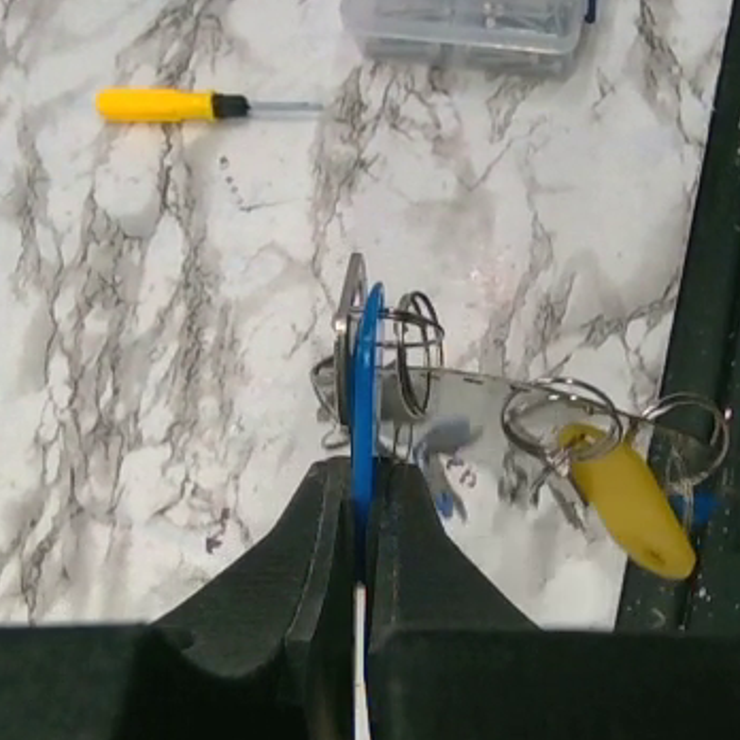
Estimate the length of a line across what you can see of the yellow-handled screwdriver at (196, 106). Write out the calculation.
Physical size ≈ 14.1 cm
Opposite edges: (96, 106), (320, 106)
Size in the image = 320 − 96 = 224 px
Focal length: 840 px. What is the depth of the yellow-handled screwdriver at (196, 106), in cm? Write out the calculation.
Depth = focal length × physical size ÷ size in the image = 840 × 14.1 ÷ 224 = 52.9 cm
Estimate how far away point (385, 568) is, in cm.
9.3
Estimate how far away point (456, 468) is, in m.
0.428
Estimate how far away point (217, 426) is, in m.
0.458
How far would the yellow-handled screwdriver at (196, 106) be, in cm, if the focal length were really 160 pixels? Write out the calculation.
Depth = focal length × physical size ÷ size in the image = 160 × 14.1 ÷ 224 = 10.1 cm
